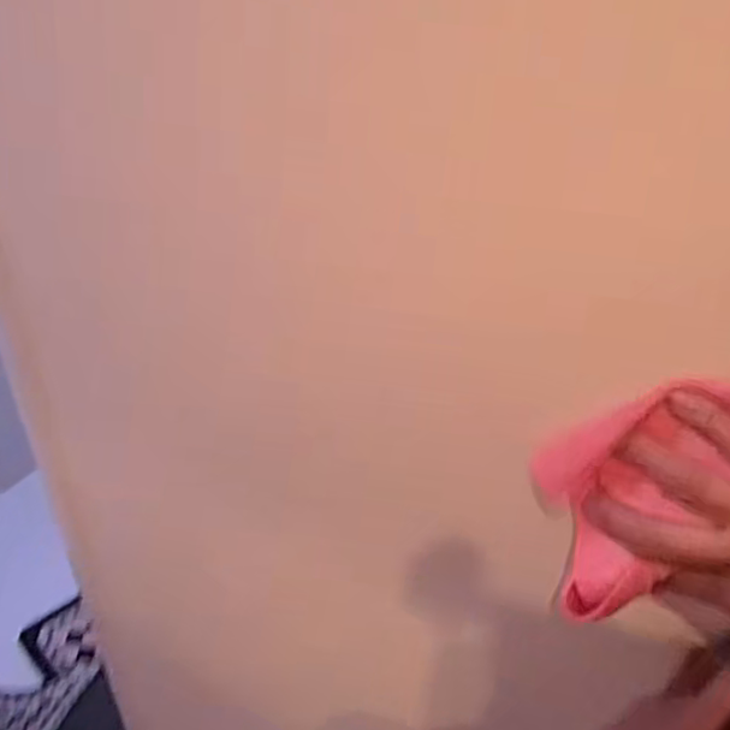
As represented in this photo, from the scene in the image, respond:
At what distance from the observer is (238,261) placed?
28.55 inches

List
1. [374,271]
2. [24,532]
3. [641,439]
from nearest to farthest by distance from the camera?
[641,439]
[374,271]
[24,532]

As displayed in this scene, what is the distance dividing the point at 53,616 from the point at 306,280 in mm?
1297

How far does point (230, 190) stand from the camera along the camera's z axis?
0.687 meters

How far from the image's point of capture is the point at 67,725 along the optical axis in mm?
1452

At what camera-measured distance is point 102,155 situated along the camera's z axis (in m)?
0.603

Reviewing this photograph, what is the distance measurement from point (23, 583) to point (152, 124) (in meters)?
1.424

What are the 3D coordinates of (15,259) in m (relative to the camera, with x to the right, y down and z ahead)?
(-0.264, -0.081, 0.583)

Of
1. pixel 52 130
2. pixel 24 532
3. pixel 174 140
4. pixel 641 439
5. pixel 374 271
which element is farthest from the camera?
pixel 24 532

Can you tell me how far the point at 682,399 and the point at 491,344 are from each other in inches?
17.30

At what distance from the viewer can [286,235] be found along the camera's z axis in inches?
28.72

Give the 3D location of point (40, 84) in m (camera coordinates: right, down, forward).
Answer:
(-0.227, -0.198, 0.540)

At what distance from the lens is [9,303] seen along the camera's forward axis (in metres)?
0.594

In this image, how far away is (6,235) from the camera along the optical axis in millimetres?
568

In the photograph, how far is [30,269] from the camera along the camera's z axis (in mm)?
596

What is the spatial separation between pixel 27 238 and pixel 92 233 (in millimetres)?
54

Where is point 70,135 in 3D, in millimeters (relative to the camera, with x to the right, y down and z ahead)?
(-220, -173, 575)

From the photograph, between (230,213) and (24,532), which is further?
(24,532)

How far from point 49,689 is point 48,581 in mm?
263

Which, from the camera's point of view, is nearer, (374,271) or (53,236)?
(53,236)

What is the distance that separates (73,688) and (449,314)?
48.07 inches

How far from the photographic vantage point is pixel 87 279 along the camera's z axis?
638mm

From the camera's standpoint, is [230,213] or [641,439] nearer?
[641,439]
